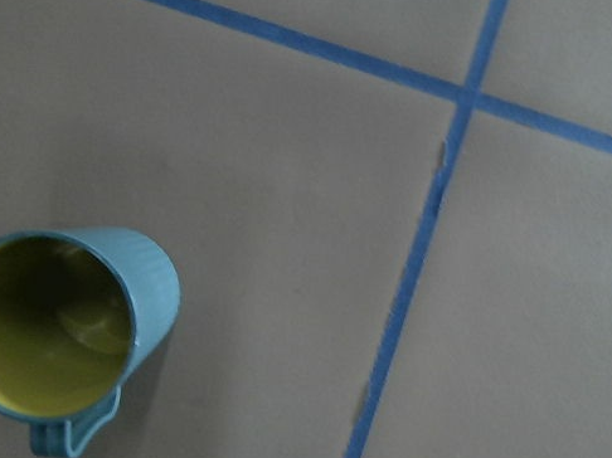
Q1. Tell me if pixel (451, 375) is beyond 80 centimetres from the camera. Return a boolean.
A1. false

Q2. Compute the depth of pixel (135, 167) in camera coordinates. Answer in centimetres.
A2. about 34.4 centimetres

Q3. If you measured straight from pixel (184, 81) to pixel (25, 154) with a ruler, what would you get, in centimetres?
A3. about 10.1 centimetres

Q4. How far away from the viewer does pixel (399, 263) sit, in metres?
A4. about 0.346 metres

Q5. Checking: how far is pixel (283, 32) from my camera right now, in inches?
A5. about 13.4 inches

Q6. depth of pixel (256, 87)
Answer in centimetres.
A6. about 34.2 centimetres

